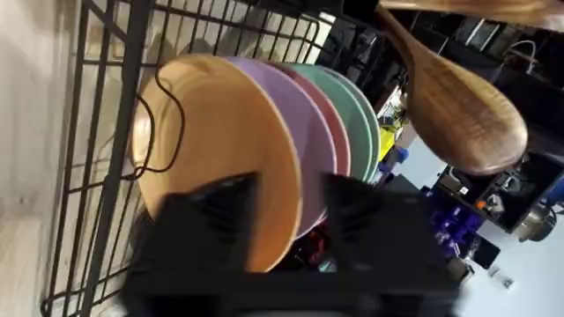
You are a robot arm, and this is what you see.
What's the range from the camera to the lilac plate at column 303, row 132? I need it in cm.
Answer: 26.4
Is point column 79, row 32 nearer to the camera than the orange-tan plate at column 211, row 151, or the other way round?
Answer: point column 79, row 32
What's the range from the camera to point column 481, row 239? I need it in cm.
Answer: 385.3
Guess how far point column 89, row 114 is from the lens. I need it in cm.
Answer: 25.4
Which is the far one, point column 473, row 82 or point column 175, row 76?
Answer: point column 175, row 76
